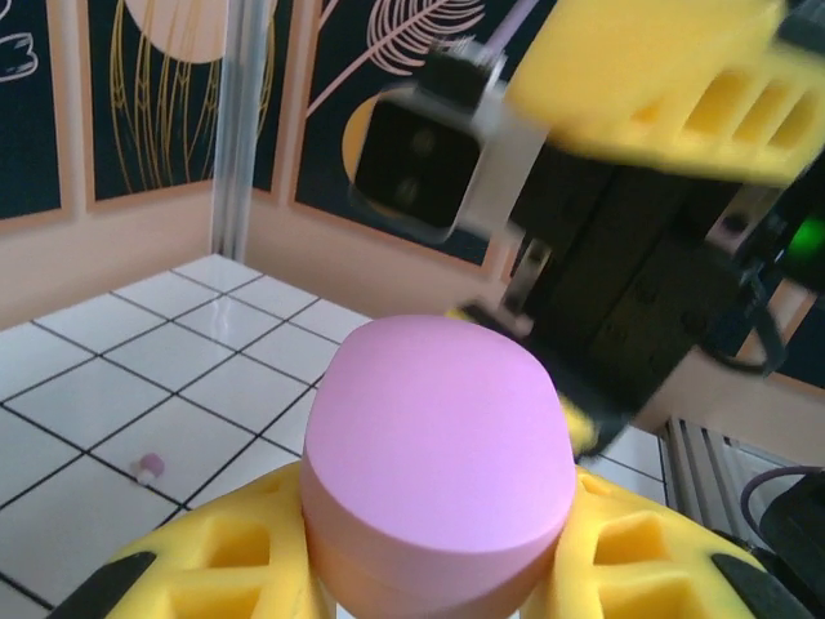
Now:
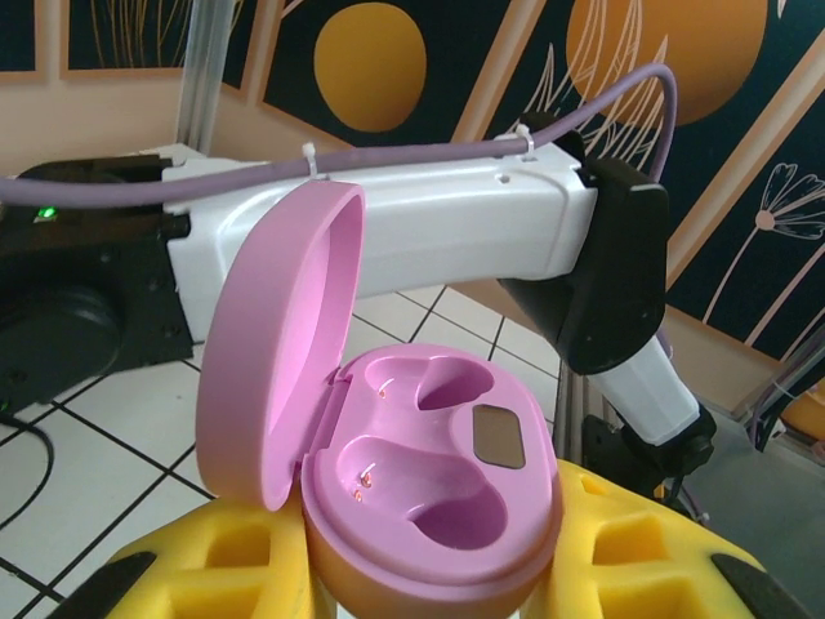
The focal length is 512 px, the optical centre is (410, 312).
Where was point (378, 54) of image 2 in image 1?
hidden
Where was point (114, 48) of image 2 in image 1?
[140, 170]
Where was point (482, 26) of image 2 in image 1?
hidden
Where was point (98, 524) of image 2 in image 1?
out of view
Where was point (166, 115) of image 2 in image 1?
[199, 227]
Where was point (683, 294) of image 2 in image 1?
[797, 359]
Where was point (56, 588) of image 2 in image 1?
out of view
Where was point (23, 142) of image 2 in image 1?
[53, 280]
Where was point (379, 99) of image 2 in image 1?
hidden
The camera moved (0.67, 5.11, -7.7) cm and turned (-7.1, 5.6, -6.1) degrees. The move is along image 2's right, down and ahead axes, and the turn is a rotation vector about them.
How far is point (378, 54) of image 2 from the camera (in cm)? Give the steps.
Match in image 1: hidden, so can't triangulate
Depth by eye ≈ 74.0 cm
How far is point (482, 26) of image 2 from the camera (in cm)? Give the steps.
Match in image 1: hidden, so can't triangulate
Depth by eye ≈ 68.6 cm
